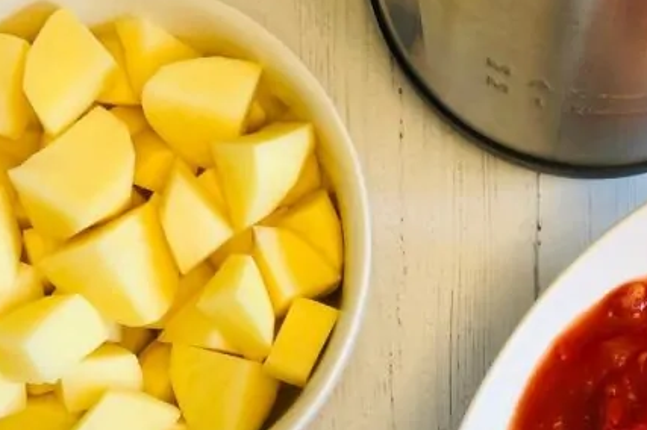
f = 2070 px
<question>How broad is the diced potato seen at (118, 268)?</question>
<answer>about 3.0cm</answer>
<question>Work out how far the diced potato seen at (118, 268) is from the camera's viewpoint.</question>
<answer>about 57.4cm</answer>
